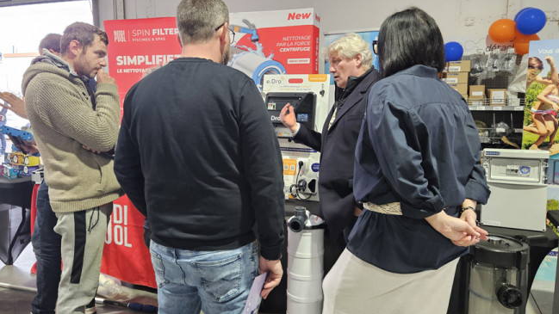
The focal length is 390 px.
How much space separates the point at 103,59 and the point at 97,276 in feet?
3.99

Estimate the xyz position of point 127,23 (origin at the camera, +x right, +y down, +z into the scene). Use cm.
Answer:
(-150, -131, 377)

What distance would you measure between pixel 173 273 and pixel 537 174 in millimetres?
2199

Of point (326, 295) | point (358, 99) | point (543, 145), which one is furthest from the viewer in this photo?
point (543, 145)

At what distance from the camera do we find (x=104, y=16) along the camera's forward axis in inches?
219

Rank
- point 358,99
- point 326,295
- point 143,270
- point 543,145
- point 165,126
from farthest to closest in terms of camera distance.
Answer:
point 543,145, point 143,270, point 358,99, point 326,295, point 165,126

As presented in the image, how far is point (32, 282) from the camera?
329 cm

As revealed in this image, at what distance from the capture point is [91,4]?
5565mm

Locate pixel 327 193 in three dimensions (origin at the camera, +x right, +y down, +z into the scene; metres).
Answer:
(0.24, 0.19, 2.00)

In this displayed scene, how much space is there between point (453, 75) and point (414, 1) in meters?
1.08

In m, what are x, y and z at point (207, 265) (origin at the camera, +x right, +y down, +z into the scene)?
(-0.23, 0.35, 1.24)

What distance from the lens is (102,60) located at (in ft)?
7.02

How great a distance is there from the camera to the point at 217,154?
3.96 feet

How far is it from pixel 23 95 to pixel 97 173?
0.54 metres

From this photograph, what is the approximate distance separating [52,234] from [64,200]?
0.33m

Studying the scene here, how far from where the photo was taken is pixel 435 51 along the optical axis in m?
1.32

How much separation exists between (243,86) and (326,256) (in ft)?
5.49

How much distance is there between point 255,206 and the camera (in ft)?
4.14

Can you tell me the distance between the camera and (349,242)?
4.71 feet

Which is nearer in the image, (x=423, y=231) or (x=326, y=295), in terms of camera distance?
(x=423, y=231)

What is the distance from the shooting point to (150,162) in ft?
4.15

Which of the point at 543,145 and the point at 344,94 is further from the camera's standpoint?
the point at 543,145

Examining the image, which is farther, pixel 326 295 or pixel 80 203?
pixel 80 203
